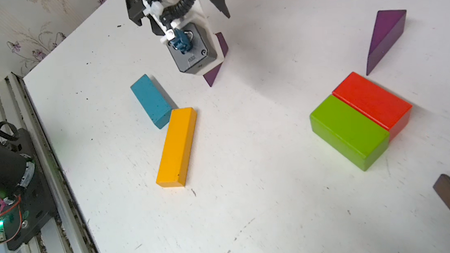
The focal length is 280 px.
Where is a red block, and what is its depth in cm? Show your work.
Pixel: (363, 95)
Endpoints: (364, 114), (384, 89)
Size in the image = √((384 − 364)² + (114 − 89)²) = 32 px
Actual size ≈ 2.9 cm
Depth = focal length × actual size / size in the image = 280 × 2.9 / 32 = 25.4 cm
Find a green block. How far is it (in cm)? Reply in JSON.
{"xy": [341, 125], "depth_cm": 24.4}
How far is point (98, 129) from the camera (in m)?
0.41
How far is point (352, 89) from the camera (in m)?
0.26
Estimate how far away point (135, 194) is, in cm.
32.6
